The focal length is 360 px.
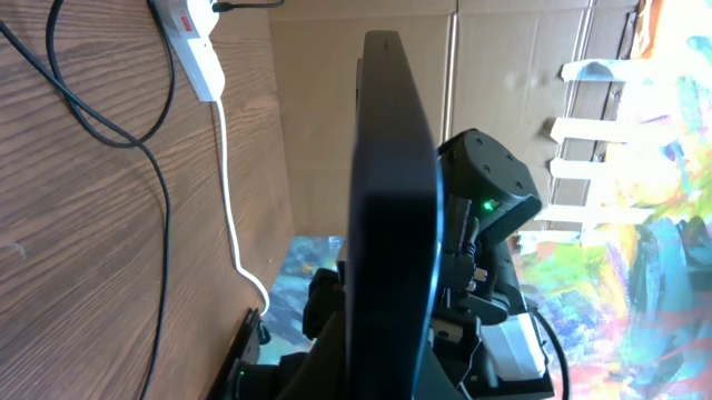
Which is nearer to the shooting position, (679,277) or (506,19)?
(506,19)

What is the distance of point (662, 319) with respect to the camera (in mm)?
1119

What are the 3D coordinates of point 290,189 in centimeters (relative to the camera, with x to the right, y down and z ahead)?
(-18.5, -3.2, 101.4)

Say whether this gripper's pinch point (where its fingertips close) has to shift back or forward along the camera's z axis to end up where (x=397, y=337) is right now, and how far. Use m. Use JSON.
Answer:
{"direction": "back", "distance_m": 0.041}

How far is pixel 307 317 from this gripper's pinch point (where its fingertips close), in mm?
126

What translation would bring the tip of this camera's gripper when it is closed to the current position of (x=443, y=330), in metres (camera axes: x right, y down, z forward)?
(0.052, 0.044, 0.120)

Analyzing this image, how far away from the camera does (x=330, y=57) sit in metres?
0.86

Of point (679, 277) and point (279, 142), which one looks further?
point (679, 277)

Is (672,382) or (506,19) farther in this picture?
(672,382)

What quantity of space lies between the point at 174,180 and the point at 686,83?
42.60 inches

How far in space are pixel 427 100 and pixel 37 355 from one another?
82.7cm

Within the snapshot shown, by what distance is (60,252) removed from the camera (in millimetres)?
292

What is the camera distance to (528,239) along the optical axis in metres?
1.03

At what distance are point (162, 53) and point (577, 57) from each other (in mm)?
849

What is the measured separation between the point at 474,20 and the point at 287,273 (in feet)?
2.82

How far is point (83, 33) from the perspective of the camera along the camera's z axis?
320 millimetres

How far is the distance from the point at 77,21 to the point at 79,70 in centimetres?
4.3

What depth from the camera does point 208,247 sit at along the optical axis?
54.1 cm

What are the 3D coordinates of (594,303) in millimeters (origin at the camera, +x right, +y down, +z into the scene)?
(733, 319, 1107)

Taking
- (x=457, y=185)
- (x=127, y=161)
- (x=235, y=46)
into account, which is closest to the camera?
(x=457, y=185)

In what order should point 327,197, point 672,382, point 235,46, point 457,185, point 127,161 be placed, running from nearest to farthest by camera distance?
point 457,185 → point 127,161 → point 235,46 → point 327,197 → point 672,382

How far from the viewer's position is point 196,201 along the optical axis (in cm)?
51.0

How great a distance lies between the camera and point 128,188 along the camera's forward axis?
0.37 meters

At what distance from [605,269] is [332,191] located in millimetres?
837

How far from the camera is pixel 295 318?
1202 millimetres

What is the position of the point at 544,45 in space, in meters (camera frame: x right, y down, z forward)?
(0.426, -0.355, 0.816)

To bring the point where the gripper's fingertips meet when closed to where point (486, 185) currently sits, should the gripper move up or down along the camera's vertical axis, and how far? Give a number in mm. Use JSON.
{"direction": "up", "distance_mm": 43}
